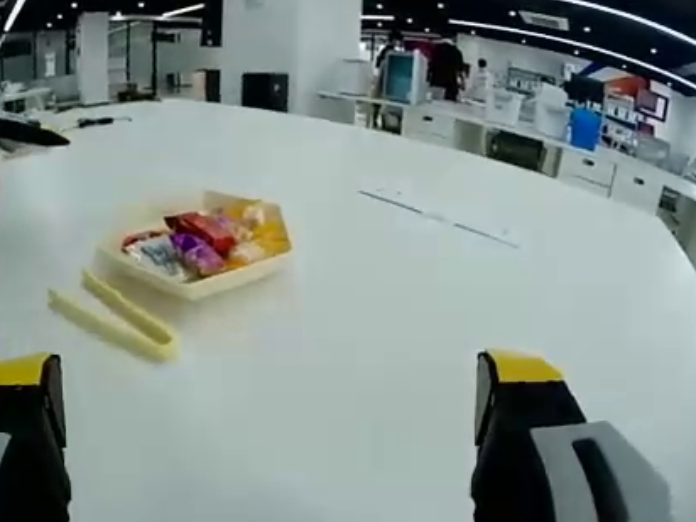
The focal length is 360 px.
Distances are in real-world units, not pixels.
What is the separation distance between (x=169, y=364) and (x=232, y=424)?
0.071 metres

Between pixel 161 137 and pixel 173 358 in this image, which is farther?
pixel 161 137

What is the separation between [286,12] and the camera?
99.46 inches

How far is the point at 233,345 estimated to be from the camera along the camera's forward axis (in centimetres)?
26.7

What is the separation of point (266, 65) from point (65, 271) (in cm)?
313.6

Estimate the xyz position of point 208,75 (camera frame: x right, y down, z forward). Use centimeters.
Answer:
(-149.6, -205.9, 335.3)

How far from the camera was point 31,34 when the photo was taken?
347.4 centimetres

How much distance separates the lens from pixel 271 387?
0.783 feet

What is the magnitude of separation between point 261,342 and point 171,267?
12.1 centimetres

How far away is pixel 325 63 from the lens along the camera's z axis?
9.730 ft

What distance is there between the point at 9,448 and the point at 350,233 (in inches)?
17.37

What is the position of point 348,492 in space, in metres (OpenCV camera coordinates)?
(0.008, 0.136, 0.178)

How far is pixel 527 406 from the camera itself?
8.1 centimetres

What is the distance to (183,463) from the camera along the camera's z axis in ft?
0.559

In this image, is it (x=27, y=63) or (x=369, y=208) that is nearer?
(x=369, y=208)

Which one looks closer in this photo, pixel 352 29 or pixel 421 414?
pixel 421 414

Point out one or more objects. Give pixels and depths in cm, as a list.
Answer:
- glossy white bench [411, 304]: 34.8 cm

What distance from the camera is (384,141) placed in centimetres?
105.3
